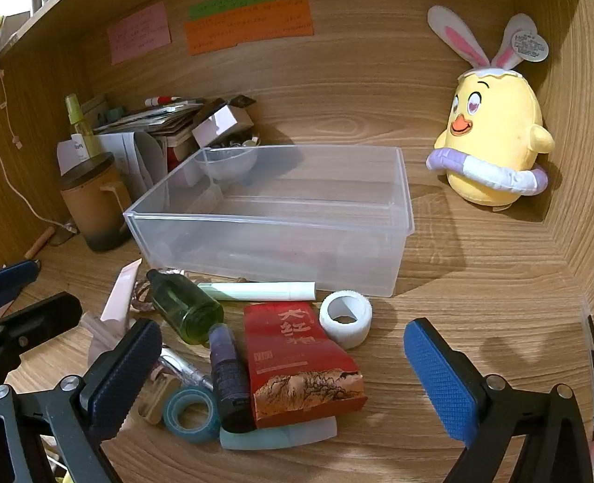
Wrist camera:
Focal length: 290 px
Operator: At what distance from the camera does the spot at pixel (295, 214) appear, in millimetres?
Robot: 347 millimetres
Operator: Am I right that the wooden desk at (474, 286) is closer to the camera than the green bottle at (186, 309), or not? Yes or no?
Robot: No
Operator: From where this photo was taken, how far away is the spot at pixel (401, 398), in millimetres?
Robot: 163 millimetres
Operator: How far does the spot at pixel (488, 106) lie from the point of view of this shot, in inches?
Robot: 9.4 inches
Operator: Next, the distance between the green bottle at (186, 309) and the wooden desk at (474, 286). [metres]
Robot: 0.247 metres
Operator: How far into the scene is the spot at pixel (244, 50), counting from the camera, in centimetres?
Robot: 37.2 centimetres
